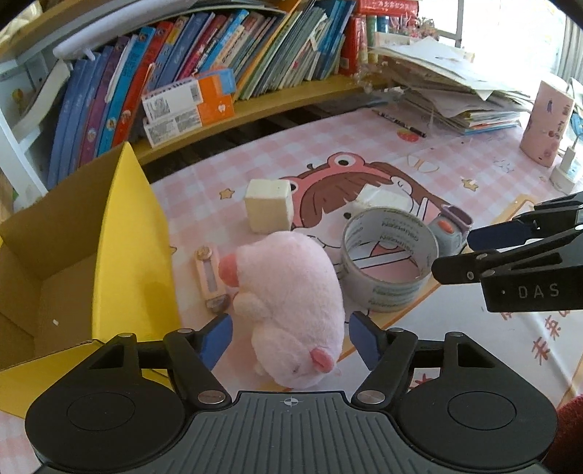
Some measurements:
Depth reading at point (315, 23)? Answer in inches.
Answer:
roughly 14.7 in
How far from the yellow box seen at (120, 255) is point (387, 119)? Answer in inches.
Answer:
roughly 18.1 in
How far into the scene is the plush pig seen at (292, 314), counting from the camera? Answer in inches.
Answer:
roughly 6.3 in
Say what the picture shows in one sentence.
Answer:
Black gripper parts are near a pink, soft-looking object and a roll of tape on a pink checked table, with books on a shelf behind.
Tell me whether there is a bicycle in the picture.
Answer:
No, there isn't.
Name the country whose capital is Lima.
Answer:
Peru
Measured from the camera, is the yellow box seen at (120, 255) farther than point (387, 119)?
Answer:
no
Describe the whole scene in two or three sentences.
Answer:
A table with a pink checked covering holds a pink, soft-looking object, a white roll of tape and a few small items, with an open yellow box on the left. Behind them are a wooden shelf full of books and a pile of papers. Black gripper parts show along the bottom and right edges.
